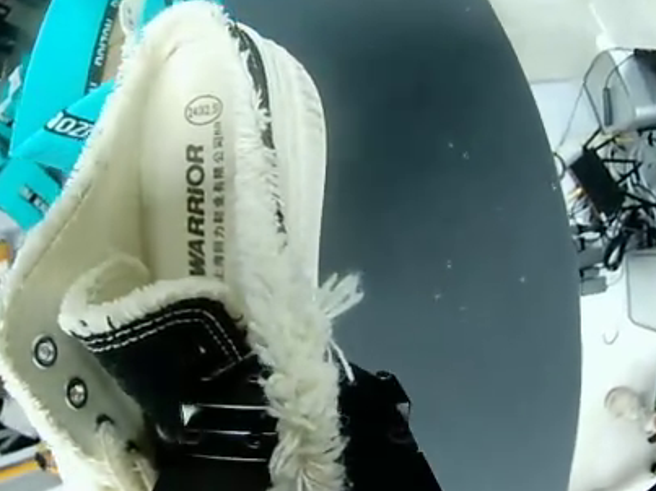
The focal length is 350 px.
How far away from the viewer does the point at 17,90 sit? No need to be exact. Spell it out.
eighty-seven centimetres

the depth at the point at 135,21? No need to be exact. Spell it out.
thirty-four centimetres

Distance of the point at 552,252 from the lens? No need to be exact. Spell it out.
twenty-nine centimetres

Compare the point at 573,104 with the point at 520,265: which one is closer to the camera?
the point at 520,265

